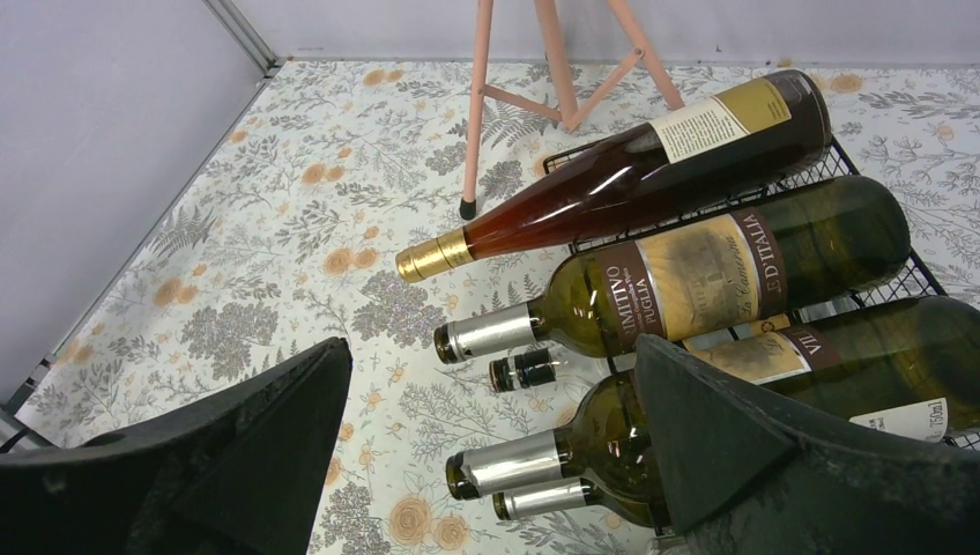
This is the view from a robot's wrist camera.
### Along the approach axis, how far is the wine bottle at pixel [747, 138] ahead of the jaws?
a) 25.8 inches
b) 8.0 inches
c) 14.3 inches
b) 8.0 inches

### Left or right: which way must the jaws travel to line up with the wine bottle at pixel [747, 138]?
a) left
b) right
b) right

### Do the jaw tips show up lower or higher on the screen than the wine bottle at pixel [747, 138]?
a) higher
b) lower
b) lower

